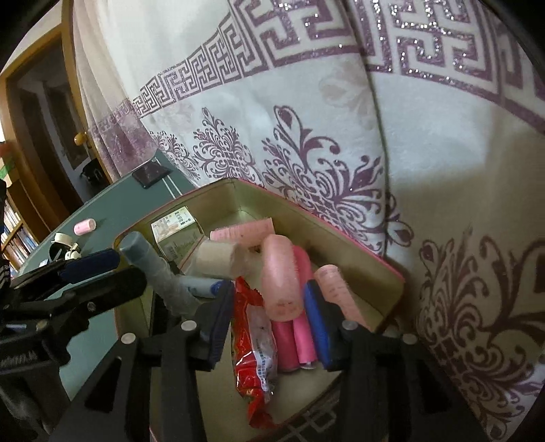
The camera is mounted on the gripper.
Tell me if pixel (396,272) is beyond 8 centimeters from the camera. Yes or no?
yes
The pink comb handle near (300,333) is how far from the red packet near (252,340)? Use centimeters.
roughly 3.4 centimeters
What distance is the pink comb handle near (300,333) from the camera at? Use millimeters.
roughly 133 millimeters
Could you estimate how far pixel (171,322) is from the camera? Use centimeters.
roughly 15.8 centimeters
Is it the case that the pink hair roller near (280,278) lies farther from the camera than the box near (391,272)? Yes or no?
yes
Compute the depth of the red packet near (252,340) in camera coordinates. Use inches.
roughly 4.9 inches
